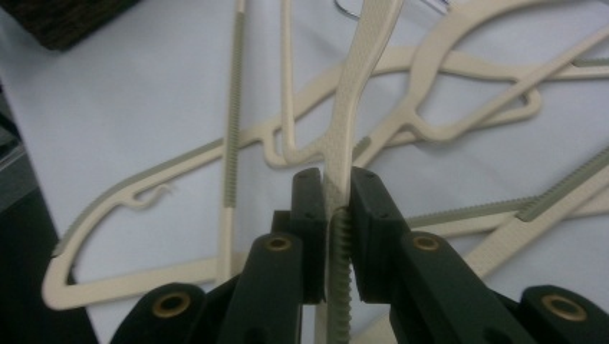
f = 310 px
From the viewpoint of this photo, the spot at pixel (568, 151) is sixteen centimetres away.
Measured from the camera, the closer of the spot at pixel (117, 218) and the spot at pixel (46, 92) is the spot at pixel (117, 218).
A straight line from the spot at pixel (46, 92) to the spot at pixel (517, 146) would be thirty-four centimetres long.
